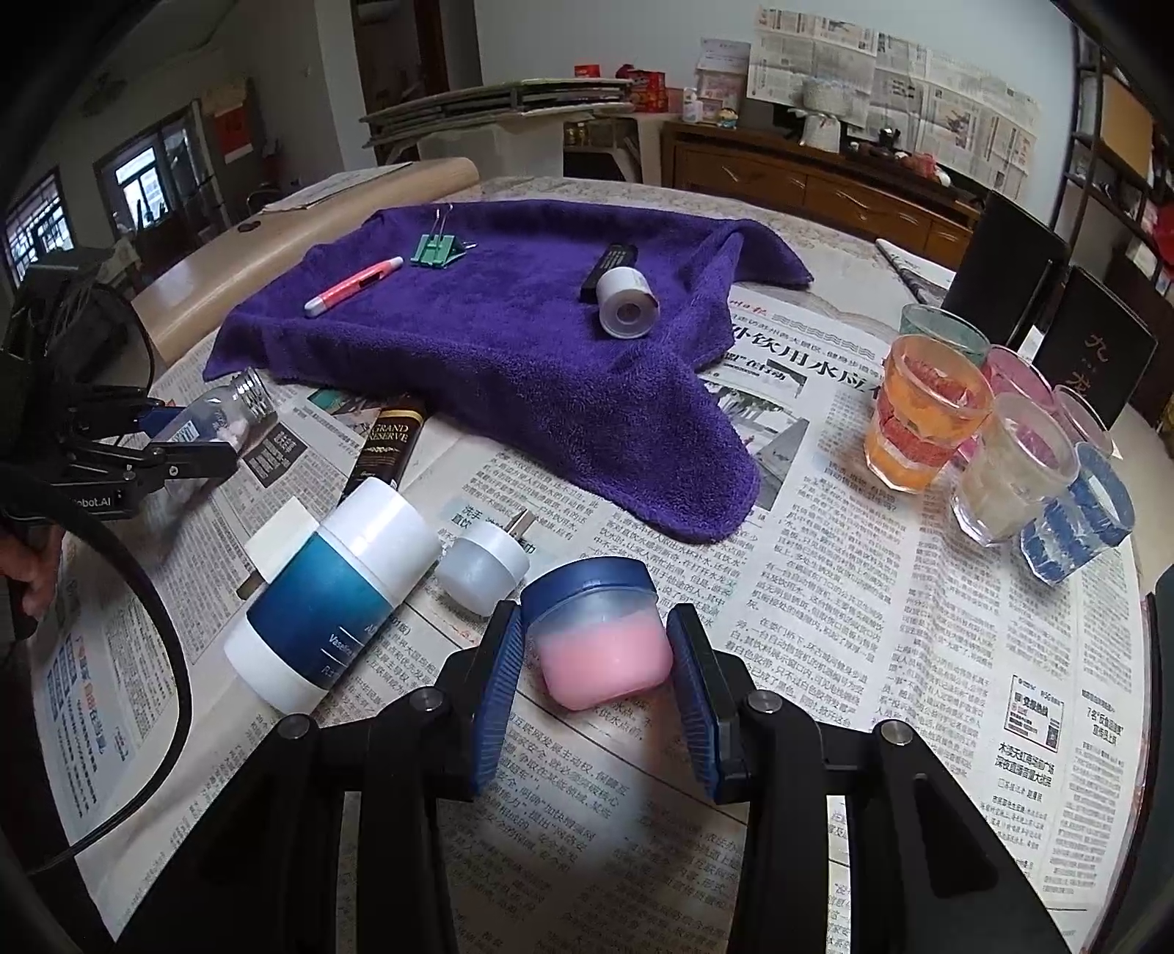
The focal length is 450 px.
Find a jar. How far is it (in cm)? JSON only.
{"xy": [593, 624], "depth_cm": 10.8}
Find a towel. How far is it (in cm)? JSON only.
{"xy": [642, 409], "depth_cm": 14.6}
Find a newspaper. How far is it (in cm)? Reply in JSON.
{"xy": [850, 594], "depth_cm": 13.4}
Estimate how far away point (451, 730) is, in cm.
7.0
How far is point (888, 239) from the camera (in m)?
1.347
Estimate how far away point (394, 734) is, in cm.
6.4
